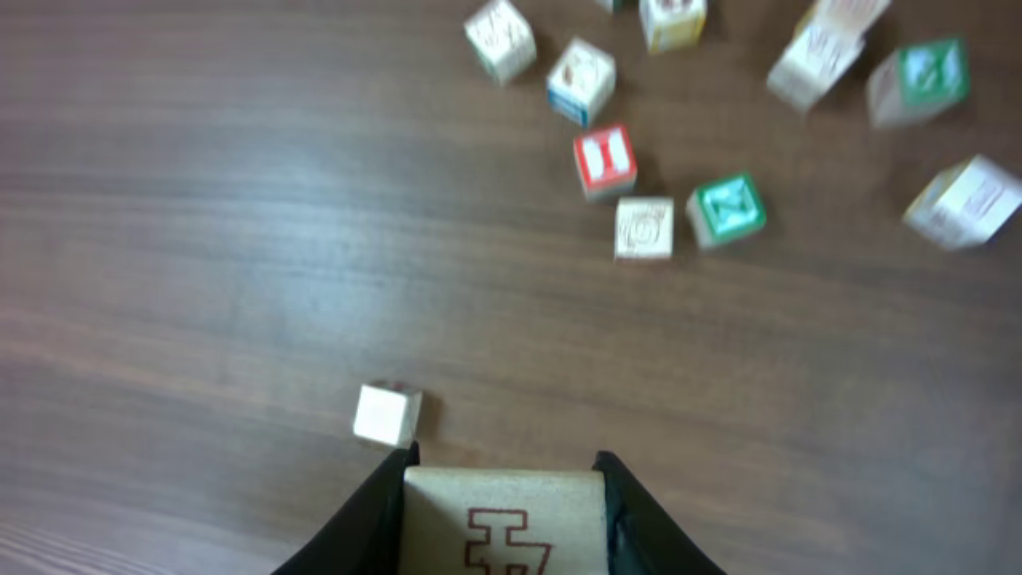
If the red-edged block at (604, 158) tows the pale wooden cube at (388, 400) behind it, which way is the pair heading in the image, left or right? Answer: right
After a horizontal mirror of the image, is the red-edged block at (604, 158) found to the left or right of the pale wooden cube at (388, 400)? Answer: left
